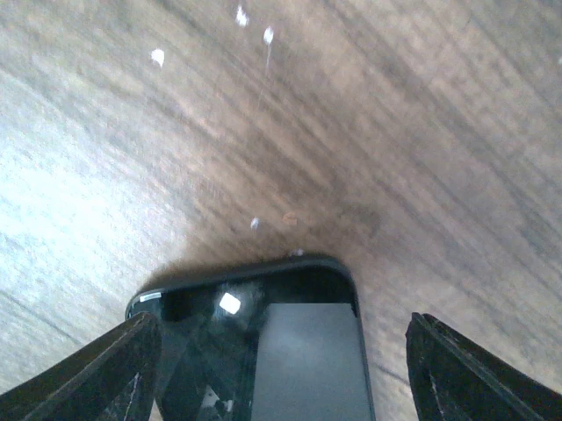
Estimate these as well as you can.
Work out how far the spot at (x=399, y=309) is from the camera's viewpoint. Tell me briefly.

The spot at (x=399, y=309) is at a depth of 11.6 cm.

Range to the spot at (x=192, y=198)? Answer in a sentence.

The photo places the spot at (x=192, y=198) at a depth of 10.4 cm.

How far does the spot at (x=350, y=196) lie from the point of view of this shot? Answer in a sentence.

Relative to the camera, the spot at (x=350, y=196) sits at a depth of 10.4 cm.

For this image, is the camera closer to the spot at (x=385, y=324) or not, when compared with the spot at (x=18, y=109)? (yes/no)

no

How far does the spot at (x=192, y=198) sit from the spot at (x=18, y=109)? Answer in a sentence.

distance from the spot at (x=18, y=109) to the spot at (x=192, y=198) is roughly 5.4 cm

